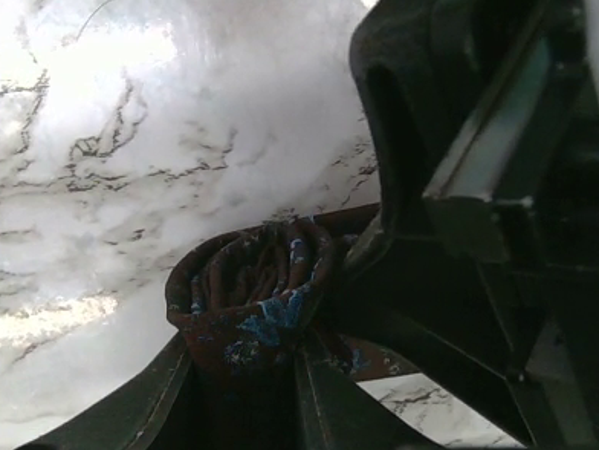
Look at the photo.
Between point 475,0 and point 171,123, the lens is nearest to point 475,0.
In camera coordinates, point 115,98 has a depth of 17.2 centimetres.
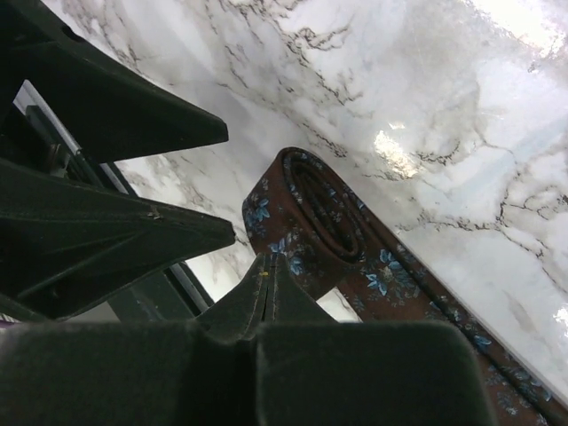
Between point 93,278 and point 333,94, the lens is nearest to point 93,278.
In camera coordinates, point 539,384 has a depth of 15.6 centimetres.
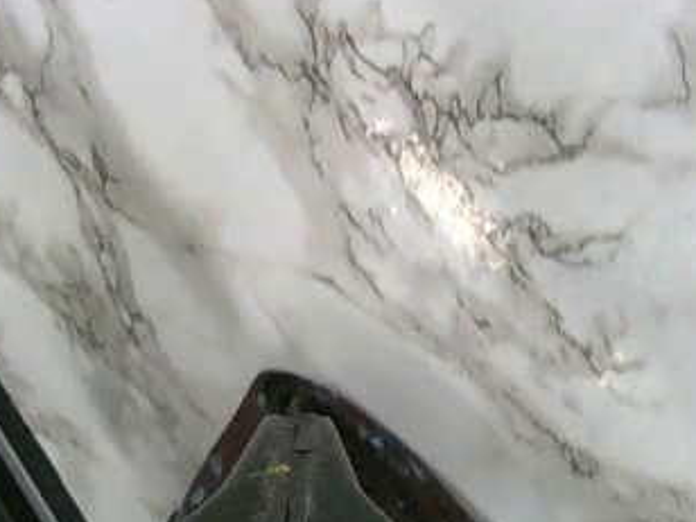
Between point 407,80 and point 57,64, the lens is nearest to point 407,80.
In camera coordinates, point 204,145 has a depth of 28.5 centimetres.
